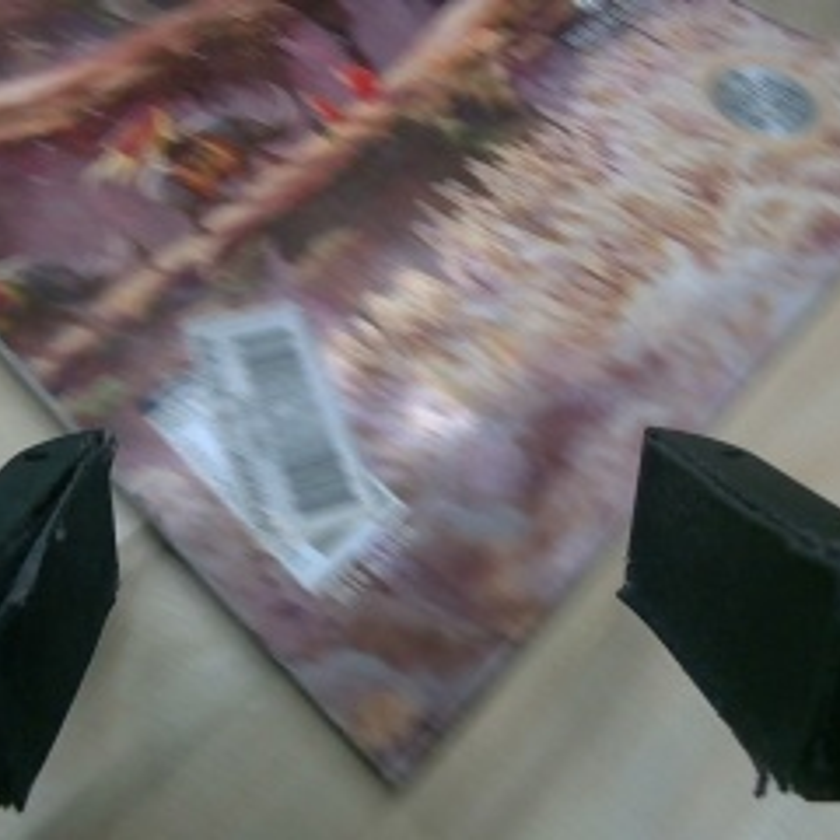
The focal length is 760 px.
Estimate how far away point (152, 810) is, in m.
0.10
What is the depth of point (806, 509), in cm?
7.0
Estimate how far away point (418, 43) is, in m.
0.16
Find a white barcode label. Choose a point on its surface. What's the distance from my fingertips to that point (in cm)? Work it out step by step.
Where the fingertips would meet: pixel (380, 471), depth ≈ 11.4 cm
White barcode label: pixel (250, 421), depth ≈ 12.0 cm
Forward = object depth - fingertip depth = 12.0 - 11.4 = 0.6 cm
Right of the fingertips ≈ -2.0 cm
Down from the fingertips ≈ -0.7 cm
Distance = √(forward² + right² + down²) = √(0.6² + (-2.0)² + (-0.7)²) = 2.2 cm
